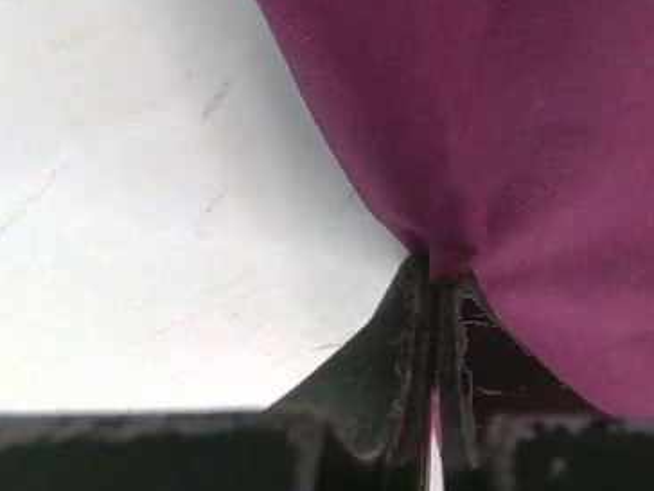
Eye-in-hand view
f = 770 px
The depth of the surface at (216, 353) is 14.2 cm.
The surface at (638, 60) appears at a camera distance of 12.9 cm.
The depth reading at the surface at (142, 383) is 14.0 cm.
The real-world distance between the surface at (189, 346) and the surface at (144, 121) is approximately 4.7 cm.
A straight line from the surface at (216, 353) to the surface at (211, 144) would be 4.4 cm long.
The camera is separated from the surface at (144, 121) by 10.7 cm.
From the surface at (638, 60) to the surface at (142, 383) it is 10.3 cm.
